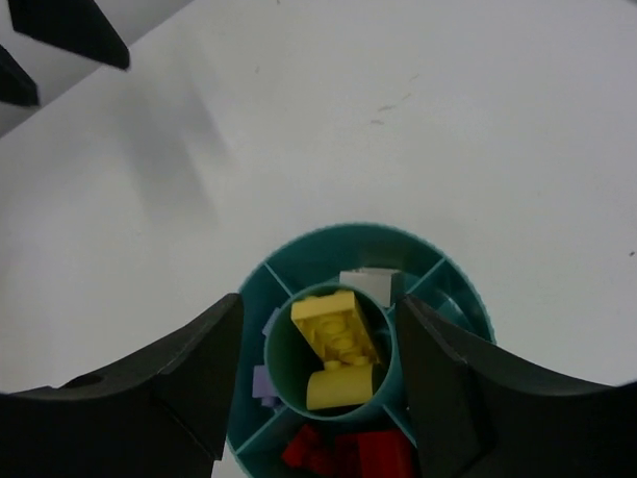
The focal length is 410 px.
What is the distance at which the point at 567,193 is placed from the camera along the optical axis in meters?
0.295

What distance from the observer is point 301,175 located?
14.99 inches

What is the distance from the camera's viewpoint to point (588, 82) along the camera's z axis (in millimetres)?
325

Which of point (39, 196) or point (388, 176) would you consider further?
point (39, 196)

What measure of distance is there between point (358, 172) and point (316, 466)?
23.2 centimetres

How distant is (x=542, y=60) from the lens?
34.7 cm

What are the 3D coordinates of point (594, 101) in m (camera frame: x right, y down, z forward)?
(0.218, -0.108, 0.317)

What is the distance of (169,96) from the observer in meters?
0.493

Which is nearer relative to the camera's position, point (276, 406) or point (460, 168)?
point (276, 406)

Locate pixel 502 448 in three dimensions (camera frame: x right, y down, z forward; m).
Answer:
(0.029, 0.033, 0.063)

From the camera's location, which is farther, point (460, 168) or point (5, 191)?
point (5, 191)

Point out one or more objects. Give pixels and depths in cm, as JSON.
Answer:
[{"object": "dish", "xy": [350, 232], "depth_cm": 24.2}]

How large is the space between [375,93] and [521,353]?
0.863 ft

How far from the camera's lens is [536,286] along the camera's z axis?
276 mm

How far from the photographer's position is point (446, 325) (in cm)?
11.0

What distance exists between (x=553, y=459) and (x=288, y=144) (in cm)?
37.3

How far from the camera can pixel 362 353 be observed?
0.199 meters

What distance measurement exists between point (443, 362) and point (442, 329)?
15 millimetres
